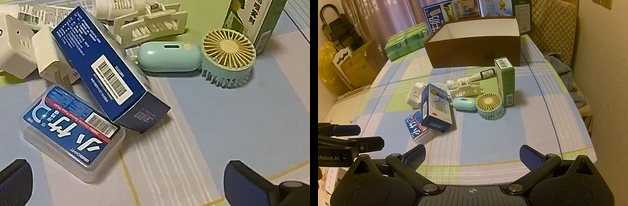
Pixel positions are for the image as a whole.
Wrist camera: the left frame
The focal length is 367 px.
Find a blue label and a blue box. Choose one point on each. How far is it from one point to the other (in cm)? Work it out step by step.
Blue label: at (73, 140), depth ≈ 30.6 cm
Blue box: at (107, 70), depth ≈ 31.5 cm
Gap across the image ≈ 6.7 cm
Depth gap = 31.5 - 30.6 = 0.9 cm
Total distance = sqrt(gap across the image^2 + depth gap^2) = sqrt(6.7^2 + 0.9^2) = 6.8 cm
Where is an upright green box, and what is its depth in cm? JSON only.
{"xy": [258, 1], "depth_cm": 37.6}
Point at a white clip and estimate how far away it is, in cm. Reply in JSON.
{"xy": [152, 23], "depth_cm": 41.7}
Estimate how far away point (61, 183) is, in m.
0.312
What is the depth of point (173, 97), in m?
0.385
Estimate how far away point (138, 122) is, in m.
0.327
